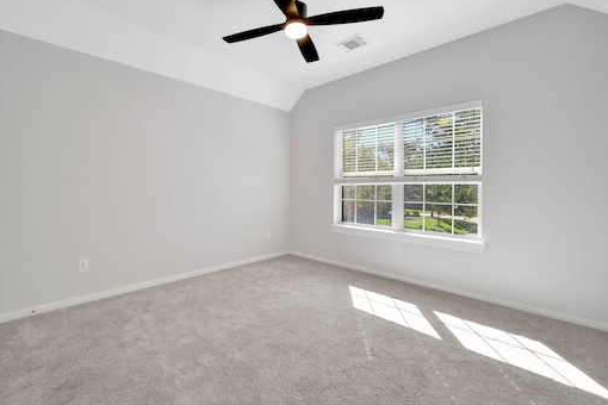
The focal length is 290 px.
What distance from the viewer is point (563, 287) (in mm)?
2749

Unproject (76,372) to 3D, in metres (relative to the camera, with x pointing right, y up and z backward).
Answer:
(-1.42, -1.06, -1.71)

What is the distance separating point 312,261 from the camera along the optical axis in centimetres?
452

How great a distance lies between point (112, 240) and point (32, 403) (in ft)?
5.51

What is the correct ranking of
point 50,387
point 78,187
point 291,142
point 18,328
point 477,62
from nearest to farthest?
point 50,387 < point 18,328 < point 78,187 < point 477,62 < point 291,142

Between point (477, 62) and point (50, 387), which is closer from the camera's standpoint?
point (50, 387)

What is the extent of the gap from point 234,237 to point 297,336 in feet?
7.06

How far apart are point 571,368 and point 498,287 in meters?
1.04

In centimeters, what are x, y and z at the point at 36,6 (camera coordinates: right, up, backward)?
(-225, 164, -217)

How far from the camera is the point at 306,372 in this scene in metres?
1.85

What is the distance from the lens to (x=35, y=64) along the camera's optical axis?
7.65 feet

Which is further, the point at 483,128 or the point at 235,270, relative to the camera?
the point at 235,270

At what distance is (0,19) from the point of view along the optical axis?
2.10 meters

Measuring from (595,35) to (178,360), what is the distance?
4095mm

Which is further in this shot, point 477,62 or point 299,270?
point 299,270

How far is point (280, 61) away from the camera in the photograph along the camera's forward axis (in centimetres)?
358

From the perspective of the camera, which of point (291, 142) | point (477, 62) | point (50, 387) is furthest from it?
point (291, 142)

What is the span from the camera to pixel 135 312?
2541 millimetres

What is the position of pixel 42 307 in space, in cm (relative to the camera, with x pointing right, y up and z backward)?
(-237, -95, -244)

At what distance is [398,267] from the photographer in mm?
3713

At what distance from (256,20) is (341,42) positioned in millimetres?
954

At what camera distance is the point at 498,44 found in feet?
9.73

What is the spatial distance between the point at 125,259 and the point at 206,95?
2242mm
